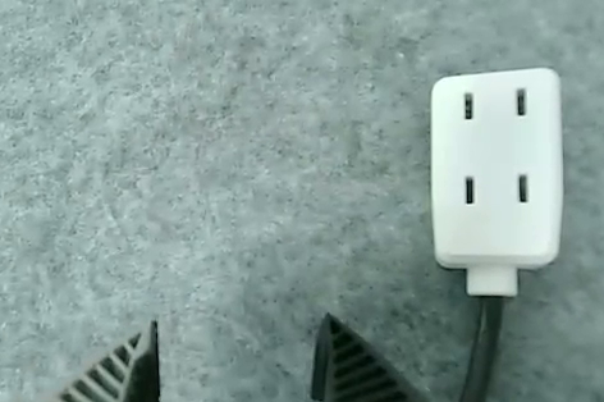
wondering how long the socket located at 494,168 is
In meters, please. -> 0.056 meters
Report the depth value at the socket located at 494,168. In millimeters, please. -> 143 millimeters
